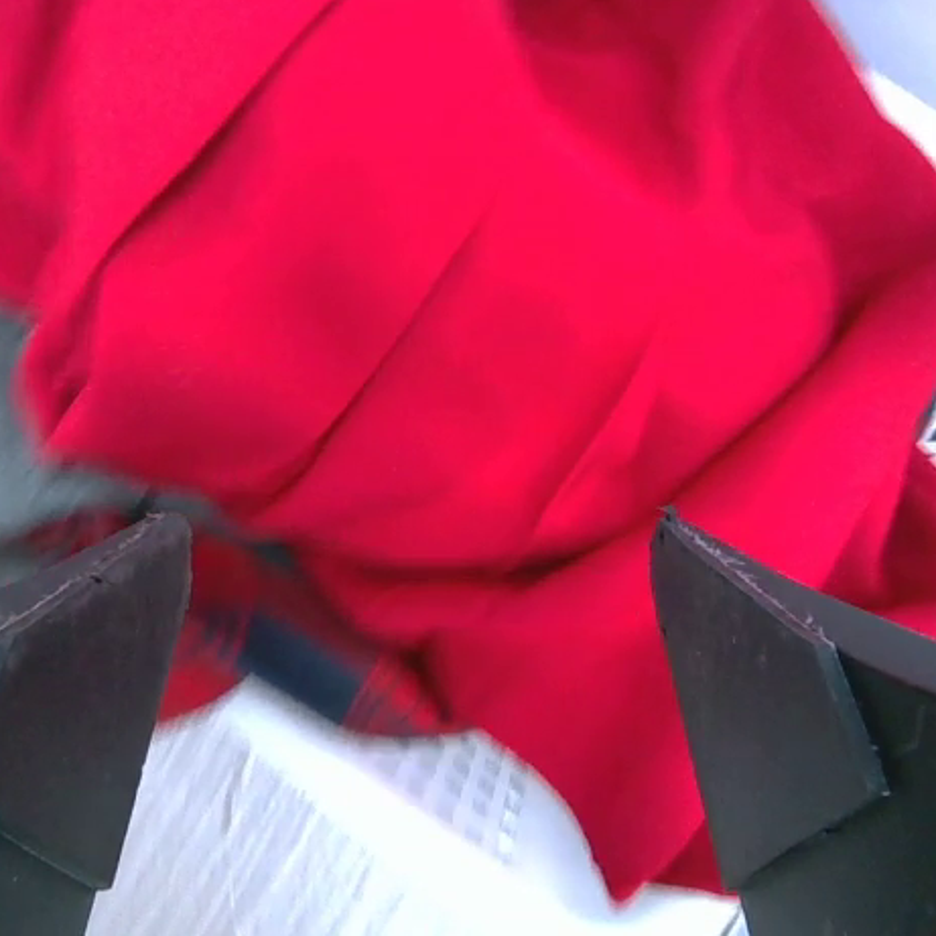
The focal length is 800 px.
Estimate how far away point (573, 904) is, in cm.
22.3
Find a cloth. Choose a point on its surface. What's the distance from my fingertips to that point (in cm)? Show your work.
Where the fingertips would meet: pixel (416, 544), depth ≈ 14.9 cm
Cloth: pixel (453, 266), depth ≈ 17.1 cm
Forward = object depth − fingertip depth = 17.1 − 14.9 = 2.2 cm
Right of the fingertips ≈ 0.8 cm
Down from the fingertips ≈ -5.7 cm
Total distance = √(forward² + right² + down²) = √(2.2² + 0.8² + (-5.7)²) = 6.2 cm
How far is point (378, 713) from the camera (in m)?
0.217
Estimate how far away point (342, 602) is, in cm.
22.1
